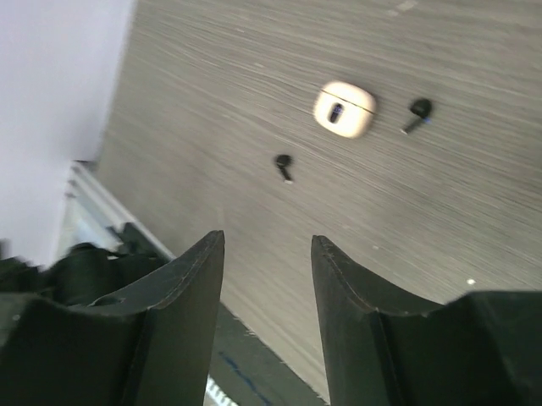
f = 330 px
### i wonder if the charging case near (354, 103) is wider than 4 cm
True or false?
true

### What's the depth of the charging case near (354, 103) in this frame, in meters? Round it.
Roughly 0.29 m from the viewpoint.

